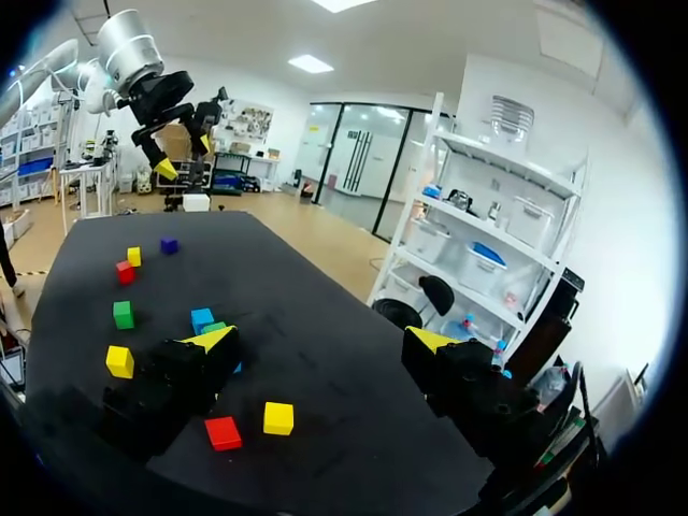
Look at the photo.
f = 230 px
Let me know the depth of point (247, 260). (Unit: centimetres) 52.5
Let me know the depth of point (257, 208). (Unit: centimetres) 335.8
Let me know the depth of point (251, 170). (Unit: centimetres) 394.3
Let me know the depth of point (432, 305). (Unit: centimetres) 124.2
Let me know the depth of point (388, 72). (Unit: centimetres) 256.2
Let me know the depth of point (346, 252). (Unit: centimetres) 276.1
